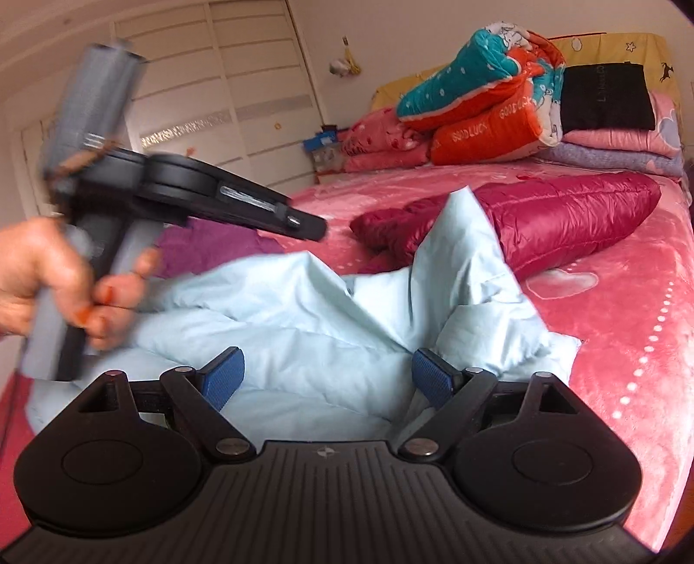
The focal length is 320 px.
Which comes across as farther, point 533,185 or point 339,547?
point 533,185

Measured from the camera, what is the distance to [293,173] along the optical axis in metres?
2.348

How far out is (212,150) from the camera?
6.572ft

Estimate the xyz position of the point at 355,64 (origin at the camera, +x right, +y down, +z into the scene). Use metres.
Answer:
(0.094, -1.518, 1.814)

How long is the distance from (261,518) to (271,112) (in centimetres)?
256.9

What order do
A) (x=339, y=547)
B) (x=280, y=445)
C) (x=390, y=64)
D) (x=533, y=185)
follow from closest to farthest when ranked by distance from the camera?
1. (x=339, y=547)
2. (x=280, y=445)
3. (x=533, y=185)
4. (x=390, y=64)

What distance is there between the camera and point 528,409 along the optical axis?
0.067m

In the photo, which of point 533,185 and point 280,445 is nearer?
point 280,445

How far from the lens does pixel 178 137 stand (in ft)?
6.097

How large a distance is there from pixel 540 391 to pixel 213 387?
10.5 centimetres

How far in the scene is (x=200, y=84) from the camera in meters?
1.840

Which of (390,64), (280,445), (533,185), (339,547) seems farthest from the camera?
(390,64)

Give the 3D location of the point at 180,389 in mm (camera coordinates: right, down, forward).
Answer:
(-45, 29, 79)

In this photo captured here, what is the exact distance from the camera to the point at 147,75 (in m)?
1.627

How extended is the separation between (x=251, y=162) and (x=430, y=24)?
1543 millimetres

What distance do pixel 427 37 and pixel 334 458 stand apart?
6.258ft

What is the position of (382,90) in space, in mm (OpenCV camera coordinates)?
(253, -1246, 1747)

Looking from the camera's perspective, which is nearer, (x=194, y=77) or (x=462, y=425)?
(x=462, y=425)

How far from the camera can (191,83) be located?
1804 millimetres

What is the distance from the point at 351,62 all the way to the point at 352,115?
1.315ft

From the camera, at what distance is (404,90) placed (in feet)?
5.280

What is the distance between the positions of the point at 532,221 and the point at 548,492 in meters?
0.282

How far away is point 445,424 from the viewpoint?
67 millimetres
